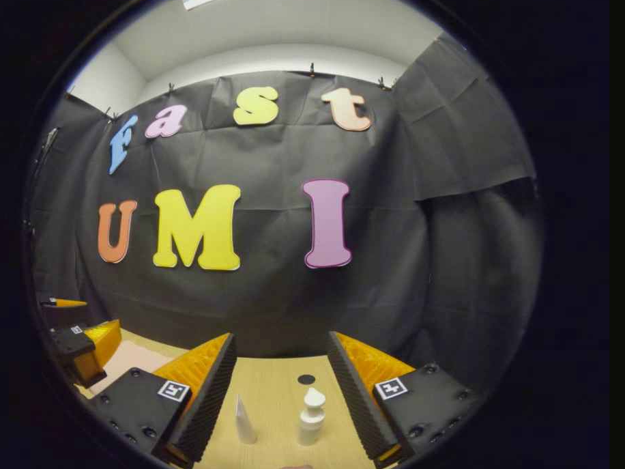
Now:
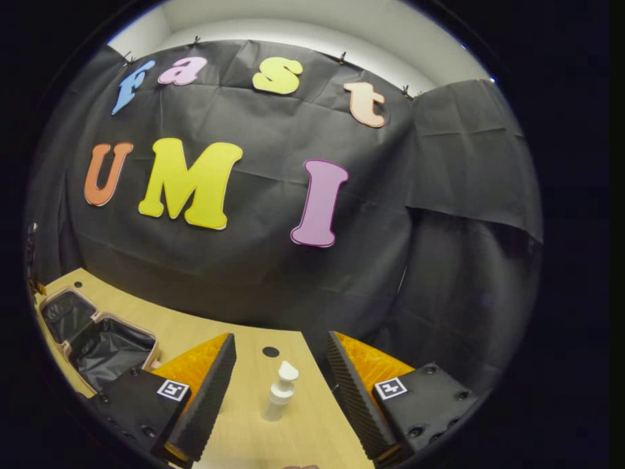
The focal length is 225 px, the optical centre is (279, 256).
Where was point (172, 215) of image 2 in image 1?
[187, 263]
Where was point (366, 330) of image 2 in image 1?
[403, 337]
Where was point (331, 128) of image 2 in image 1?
[320, 144]
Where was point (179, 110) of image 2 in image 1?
[172, 162]
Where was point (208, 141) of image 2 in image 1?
[205, 186]
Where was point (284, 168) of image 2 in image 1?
[284, 196]
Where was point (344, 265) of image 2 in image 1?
[367, 278]
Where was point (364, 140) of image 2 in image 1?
[356, 146]
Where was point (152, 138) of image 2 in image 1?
[153, 193]
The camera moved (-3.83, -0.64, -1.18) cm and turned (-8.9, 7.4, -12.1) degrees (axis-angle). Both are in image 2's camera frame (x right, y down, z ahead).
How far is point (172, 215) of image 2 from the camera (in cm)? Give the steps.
Match in image 1: (187, 263)
Lens distortion: too large to triangulate
Depth ~ 70.3 cm
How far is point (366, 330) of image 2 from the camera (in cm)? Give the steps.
Match in image 1: (403, 337)
Lens distortion: too large to triangulate
Depth ~ 90.3 cm
